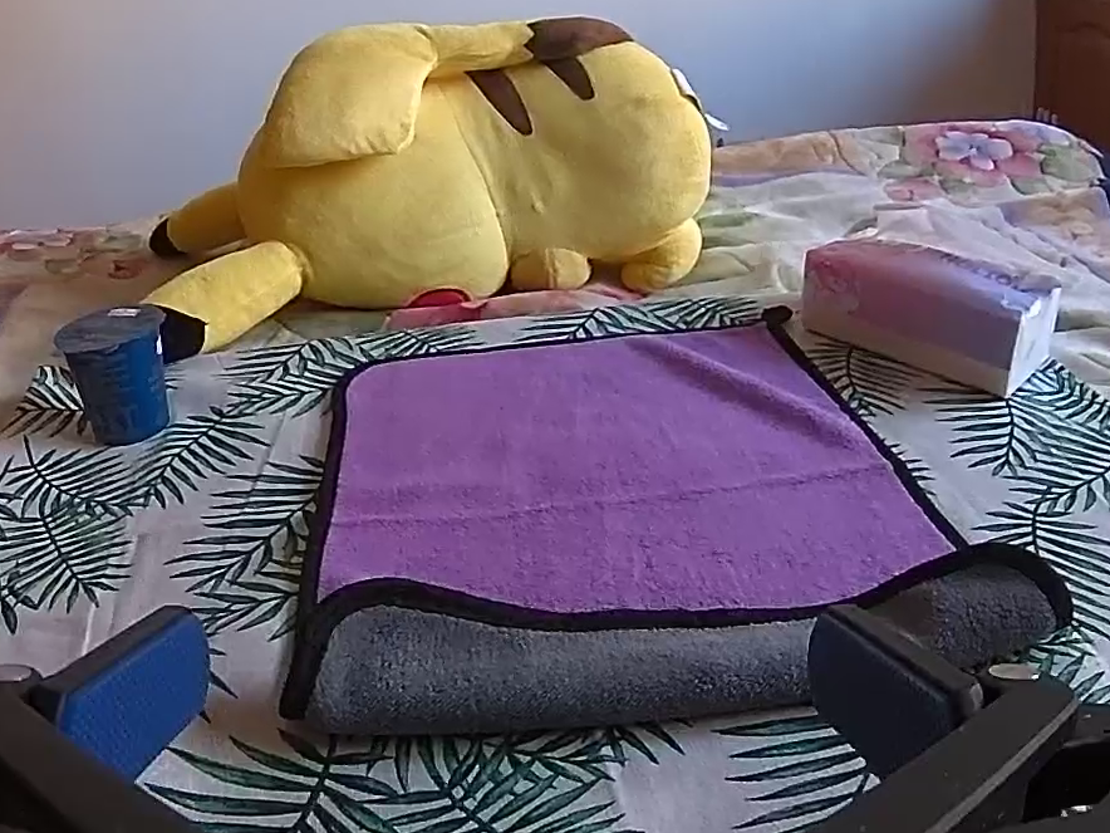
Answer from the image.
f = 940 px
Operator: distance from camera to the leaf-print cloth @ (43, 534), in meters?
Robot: 0.430
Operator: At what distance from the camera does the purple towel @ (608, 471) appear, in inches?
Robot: 17.8
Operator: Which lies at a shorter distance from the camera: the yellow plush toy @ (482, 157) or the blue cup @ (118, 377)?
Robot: blue cup
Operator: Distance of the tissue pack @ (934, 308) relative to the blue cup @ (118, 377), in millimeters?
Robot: 474
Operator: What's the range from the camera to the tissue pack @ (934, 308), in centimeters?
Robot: 51.6
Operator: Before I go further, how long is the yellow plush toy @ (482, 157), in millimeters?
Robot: 371
